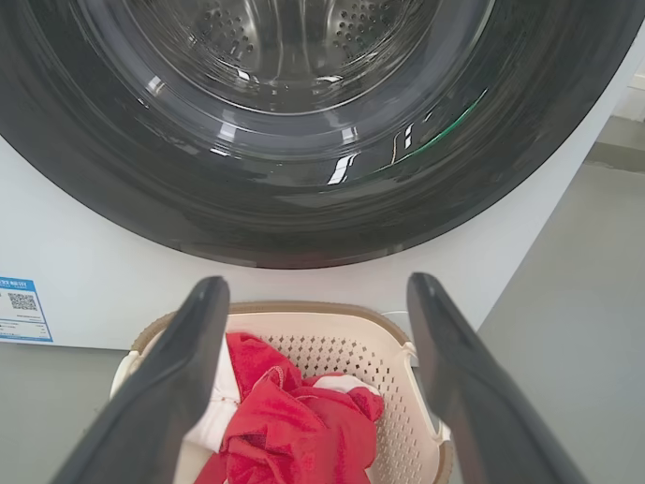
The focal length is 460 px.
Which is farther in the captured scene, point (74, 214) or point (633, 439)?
point (633, 439)

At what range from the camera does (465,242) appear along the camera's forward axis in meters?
0.481

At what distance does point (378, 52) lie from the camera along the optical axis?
36.7 centimetres

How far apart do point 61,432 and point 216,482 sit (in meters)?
0.197

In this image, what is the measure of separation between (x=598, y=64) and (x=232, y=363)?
421mm

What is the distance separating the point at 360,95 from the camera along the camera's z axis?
389 mm

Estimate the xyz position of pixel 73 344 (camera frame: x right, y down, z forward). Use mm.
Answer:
(-303, 124, 558)

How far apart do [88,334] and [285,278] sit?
25.4 cm

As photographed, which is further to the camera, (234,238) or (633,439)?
(633,439)

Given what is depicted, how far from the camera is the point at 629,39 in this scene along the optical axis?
0.306m

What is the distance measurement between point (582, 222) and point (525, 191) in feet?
2.206

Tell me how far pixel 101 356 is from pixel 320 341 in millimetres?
280

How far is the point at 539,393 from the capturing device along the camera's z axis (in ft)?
2.139

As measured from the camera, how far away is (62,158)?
343 mm

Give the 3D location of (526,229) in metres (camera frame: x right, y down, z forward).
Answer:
(0.209, -0.013, 0.476)

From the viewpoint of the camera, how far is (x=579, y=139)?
409 millimetres

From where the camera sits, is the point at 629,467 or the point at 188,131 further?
the point at 629,467

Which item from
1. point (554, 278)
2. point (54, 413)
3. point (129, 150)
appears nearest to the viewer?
point (129, 150)

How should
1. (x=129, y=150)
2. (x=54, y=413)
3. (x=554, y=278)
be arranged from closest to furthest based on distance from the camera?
1. (x=129, y=150)
2. (x=54, y=413)
3. (x=554, y=278)

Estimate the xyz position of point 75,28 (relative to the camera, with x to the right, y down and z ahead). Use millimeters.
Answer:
(-175, -151, 309)

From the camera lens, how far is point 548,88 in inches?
13.18

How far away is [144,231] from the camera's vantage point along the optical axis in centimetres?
39.8

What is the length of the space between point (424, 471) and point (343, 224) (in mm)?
241
